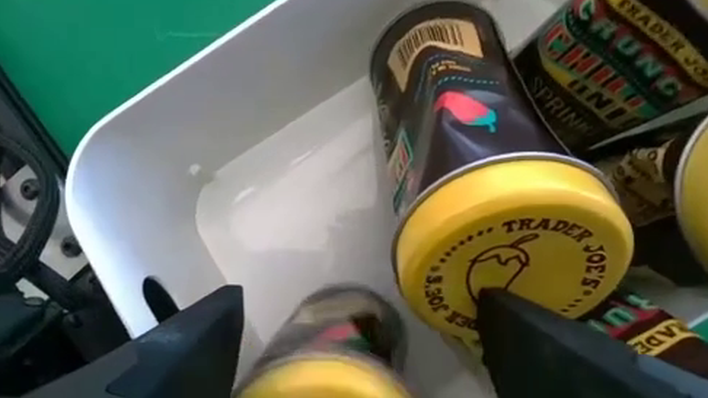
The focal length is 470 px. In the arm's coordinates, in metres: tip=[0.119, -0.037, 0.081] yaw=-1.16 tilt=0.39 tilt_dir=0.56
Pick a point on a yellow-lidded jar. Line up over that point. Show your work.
Yellow-lidded jar: pixel (322, 397)
Spot straight below the gripper: (343, 279)
Gap right in the image ~ -0.005 m
Gap up in the image ~ -0.012 m
Image right, in the arm's axes = (cos(yaw), sin(yaw)) = (cos(-1.16), sin(-1.16)) = (0.399, -0.917)
Image up, in the arm's axes = (-sin(yaw), cos(yaw)) = (0.917, 0.399)
Move = gap right * image right + gap up * image up = -0.005 * (0.399, -0.917) + (-0.012) * (0.917, 0.399) = (-0.013, 0.000) m
Target = tip + move = (0.119, -0.037) + (-0.013, 0.000) = (0.106, -0.037) m
Distance to move = sqrt((-0.013)**2 + 0.000**2) = 0.013 m
Already lined up (within 0.02 m)? 0.013 < 0.02, so yes
